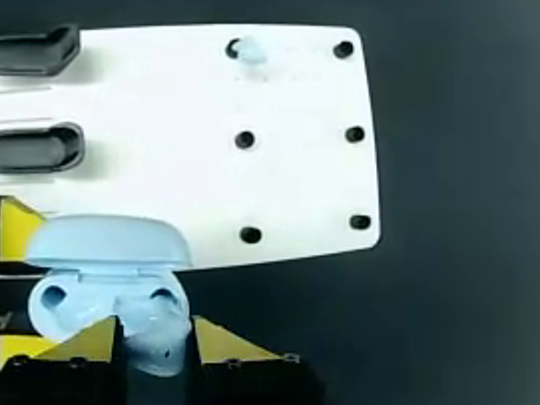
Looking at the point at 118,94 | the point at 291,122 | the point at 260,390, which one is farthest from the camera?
the point at 291,122

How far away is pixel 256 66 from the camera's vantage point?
0.886 feet

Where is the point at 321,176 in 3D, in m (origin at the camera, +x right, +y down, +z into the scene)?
(0.036, -0.017, 0.287)

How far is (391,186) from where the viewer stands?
1.025 feet

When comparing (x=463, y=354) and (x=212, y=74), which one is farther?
(x=463, y=354)

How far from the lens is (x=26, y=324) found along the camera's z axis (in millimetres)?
121

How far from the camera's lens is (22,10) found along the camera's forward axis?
0.744ft

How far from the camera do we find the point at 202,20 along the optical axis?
26.5 centimetres

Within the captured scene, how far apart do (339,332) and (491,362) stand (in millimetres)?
204

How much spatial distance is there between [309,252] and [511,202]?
0.222 meters

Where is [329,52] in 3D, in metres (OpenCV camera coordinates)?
(0.046, -0.104, 0.287)

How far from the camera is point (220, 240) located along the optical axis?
267mm

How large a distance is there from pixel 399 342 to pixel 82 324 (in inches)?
11.20

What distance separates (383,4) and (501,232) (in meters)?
0.227

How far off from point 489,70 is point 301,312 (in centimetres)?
27.7

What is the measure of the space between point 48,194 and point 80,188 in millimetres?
21

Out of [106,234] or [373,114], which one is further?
[373,114]

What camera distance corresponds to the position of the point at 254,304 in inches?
11.13

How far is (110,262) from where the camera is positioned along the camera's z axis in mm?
108

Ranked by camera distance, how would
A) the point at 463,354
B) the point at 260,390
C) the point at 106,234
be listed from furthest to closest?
the point at 463,354 > the point at 106,234 > the point at 260,390

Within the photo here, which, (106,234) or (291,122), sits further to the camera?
(291,122)

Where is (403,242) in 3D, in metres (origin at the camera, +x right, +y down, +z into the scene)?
(0.106, 0.032, 0.318)

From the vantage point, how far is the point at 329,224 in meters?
0.290
